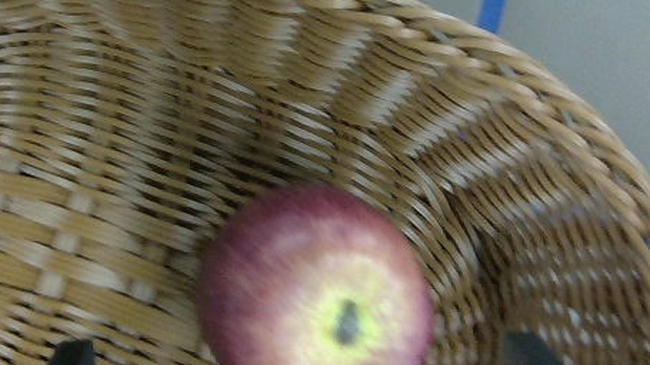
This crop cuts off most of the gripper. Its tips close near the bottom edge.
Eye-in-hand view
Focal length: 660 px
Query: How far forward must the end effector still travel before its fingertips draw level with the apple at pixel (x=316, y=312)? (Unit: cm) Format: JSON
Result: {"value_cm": 4.5}
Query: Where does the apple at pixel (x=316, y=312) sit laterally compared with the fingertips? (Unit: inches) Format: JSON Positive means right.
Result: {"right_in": 0.4}
